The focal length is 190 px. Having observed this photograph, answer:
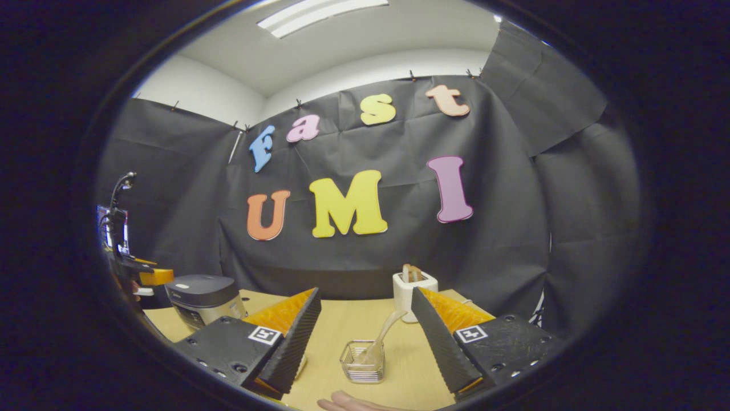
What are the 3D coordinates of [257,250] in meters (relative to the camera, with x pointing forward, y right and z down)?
(0.927, -0.585, 0.184)

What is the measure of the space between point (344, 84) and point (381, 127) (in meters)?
1.545

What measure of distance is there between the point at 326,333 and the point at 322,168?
2.694 feet

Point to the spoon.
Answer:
(386, 327)

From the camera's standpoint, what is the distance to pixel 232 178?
1.109m

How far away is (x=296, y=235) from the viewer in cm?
89.0

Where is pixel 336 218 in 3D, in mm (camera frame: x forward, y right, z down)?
(833, -113, -16)

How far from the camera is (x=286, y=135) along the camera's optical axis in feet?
3.462

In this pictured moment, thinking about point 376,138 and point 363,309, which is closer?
point 363,309

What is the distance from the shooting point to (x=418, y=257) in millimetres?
721

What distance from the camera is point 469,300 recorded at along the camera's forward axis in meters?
0.613

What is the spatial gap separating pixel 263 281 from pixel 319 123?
109.3 centimetres

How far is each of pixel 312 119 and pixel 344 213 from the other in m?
0.745

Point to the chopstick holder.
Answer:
(361, 362)

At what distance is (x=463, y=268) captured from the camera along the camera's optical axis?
2.229 ft

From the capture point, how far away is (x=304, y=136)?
993mm

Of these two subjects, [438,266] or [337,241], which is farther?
[337,241]

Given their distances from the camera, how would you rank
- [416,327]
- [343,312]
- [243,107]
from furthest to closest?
[243,107]
[343,312]
[416,327]

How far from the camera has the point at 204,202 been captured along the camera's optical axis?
0.936 meters
